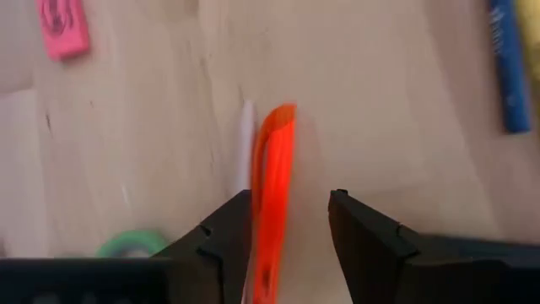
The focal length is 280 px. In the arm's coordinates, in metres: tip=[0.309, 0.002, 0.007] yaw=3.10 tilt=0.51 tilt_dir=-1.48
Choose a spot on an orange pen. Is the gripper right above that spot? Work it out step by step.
Orange pen: pixel (272, 203)
Where the gripper would land: (293, 200)
Gap right in the picture ~ -0.010 m
Gap up in the picture ~ 0.000 m
Picture right, in the arm's axes = (cos(yaw), sin(yaw)) = (cos(3.10), sin(3.10)) = (-0.999, 0.042)
Picture up, in the arm's axes = (-sin(yaw), cos(yaw)) = (-0.042, -0.999)
Move = gap right * picture right + gap up * picture up = -0.010 * (-0.999, 0.042) + 0.000 * (-0.042, -0.999) = (0.010, 0.000) m
New position = tip + move = (0.309, 0.002) + (0.010, 0.000) = (0.319, 0.002) m
Distance to move = sqrt(0.010**2 + 0.000**2) = 0.010 m
Lined up (within 0.02 m)? 0.010 < 0.02, so yes
